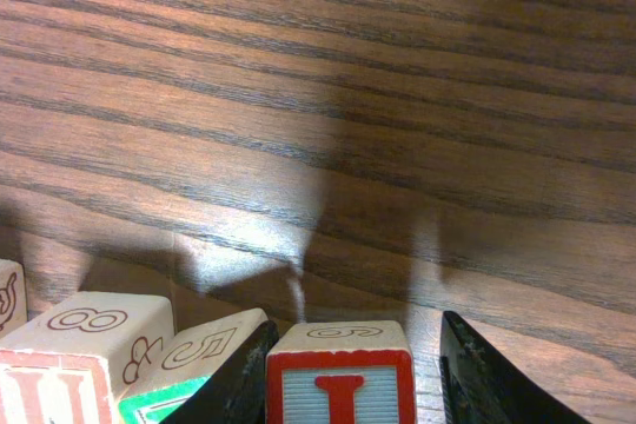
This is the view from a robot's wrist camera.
Q: If you widened the canvas to add room next to the block located at 339,371 on the side away from the cube located at 2,300, which edge would you extend, right or left?
A: right
Q: With x increasing to the right across the image, is the x-coordinate of the block located at 339,371 greater than that of the cube located at 2,300?
A: yes
Q: If two balls were rolled at equal speed straight from the camera, one to the cube located at 2,300 and one to the block located at 339,371, which object would be hit first, the cube located at 2,300 or the block located at 339,371?
A: the block
Q: Pulled directly away from the camera, would the block located at 339,371 lead the way ahead of the cube located at 2,300?
A: no
